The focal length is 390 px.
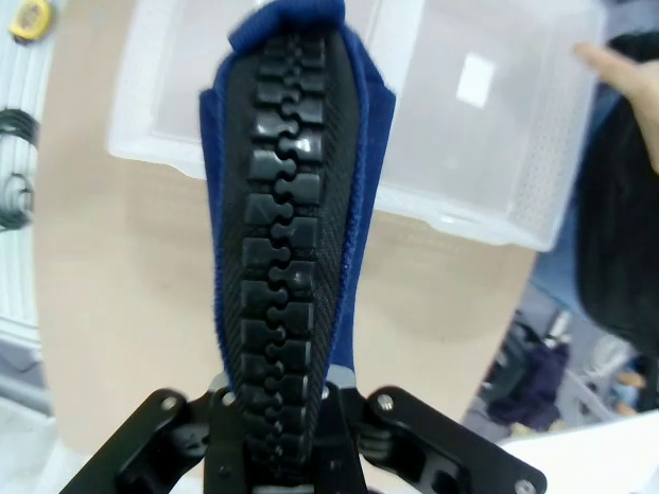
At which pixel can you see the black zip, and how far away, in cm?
[280,235], 6.2 cm

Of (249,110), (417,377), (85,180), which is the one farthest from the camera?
(417,377)

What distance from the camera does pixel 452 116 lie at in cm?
36.1

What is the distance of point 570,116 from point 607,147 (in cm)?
7.0

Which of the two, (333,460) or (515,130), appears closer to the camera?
(333,460)

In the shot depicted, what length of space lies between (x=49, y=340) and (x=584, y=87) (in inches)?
27.21

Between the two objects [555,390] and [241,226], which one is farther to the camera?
[555,390]

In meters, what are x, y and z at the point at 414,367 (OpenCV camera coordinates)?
(0.100, 0.140, 0.430)

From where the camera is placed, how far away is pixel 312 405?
7.3cm

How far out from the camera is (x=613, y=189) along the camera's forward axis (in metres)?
0.35

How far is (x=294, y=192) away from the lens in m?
0.06

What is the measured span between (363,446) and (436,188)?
0.32m

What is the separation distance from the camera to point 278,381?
0.228ft

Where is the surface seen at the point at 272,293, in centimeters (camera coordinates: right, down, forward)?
(-1.0, 0.8, 6.4)

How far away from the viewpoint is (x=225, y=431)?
8.5 cm

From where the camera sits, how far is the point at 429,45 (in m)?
0.34

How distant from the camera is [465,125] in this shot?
14.25 inches

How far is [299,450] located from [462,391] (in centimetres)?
42.1
